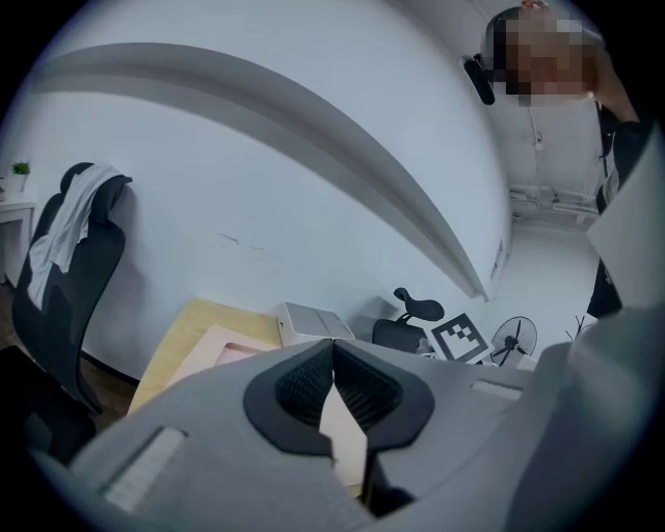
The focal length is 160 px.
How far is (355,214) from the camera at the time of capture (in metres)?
0.68

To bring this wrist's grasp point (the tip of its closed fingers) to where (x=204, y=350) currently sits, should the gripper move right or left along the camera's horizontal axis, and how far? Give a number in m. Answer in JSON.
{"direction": "left", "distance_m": 0.293}

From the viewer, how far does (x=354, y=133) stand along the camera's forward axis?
458mm

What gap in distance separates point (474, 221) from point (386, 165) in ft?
3.13

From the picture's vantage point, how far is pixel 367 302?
0.85 metres

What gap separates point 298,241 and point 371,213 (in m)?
0.37

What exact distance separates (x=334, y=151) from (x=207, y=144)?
482 millimetres

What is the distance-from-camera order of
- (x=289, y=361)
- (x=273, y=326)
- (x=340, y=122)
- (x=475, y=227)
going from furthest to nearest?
(x=475, y=227)
(x=273, y=326)
(x=340, y=122)
(x=289, y=361)

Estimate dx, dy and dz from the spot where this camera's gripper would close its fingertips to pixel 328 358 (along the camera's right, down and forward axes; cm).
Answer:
(-1.1, 1.0, -1.5)

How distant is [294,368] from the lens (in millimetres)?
66

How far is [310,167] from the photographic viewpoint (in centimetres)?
54.7

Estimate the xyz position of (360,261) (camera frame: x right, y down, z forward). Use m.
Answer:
(0.127, -0.016, 0.757)

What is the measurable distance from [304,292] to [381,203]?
0.56m

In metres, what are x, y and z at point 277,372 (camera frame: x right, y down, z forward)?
(-0.026, 0.049, 0.061)

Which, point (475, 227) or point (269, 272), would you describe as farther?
point (475, 227)

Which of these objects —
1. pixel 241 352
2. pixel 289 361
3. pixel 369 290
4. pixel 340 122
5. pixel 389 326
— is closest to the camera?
pixel 289 361

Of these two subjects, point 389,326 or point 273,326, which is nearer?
point 273,326

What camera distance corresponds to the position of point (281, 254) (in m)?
0.59

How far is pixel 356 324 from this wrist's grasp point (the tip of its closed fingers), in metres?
0.82

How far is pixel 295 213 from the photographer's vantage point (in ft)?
1.88

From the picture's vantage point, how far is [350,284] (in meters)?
0.77

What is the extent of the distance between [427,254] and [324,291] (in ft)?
2.54

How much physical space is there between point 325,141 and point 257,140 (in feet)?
0.87

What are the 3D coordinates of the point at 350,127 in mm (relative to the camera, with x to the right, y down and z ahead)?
(57, -472, 432)

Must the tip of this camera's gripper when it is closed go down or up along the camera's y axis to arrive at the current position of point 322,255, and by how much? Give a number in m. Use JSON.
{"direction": "up", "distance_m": 0.094}

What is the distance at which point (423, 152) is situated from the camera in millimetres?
557
